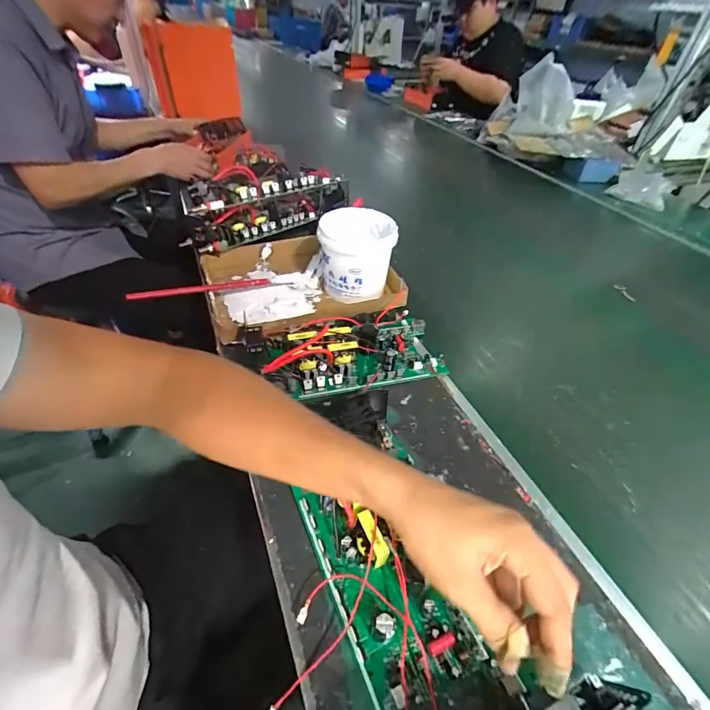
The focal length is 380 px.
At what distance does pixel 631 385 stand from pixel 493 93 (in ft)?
5.205

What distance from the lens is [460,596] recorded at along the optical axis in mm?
221

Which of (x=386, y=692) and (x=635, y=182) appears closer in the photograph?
(x=386, y=692)

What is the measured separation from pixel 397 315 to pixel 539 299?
1.257 metres

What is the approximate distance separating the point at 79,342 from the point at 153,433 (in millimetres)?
1048

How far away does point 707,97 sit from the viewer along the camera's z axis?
50.25 inches

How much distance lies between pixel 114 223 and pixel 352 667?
44.59 inches

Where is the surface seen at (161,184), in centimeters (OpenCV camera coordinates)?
(-107.7, -94.5, 208.8)

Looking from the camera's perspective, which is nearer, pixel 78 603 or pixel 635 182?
pixel 78 603

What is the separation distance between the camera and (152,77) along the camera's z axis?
1.282 meters

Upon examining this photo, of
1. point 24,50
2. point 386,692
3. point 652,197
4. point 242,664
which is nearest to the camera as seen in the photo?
point 386,692

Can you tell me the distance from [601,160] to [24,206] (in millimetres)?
1525

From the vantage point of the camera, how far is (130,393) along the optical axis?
0.963 ft

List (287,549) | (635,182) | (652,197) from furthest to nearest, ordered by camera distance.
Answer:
(635,182) > (652,197) > (287,549)

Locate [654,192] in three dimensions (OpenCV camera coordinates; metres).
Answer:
(0.830, -0.449, 1.042)

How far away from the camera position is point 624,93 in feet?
4.328

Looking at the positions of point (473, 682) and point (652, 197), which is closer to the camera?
point (473, 682)

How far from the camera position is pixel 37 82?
0.700m

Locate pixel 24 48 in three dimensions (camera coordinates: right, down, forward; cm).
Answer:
(-58.3, -54.1, 66.3)

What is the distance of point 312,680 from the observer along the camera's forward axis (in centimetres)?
29.4

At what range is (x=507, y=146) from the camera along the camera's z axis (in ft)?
4.173

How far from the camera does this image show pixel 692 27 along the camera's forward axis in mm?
1039

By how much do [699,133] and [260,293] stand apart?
5.371 ft
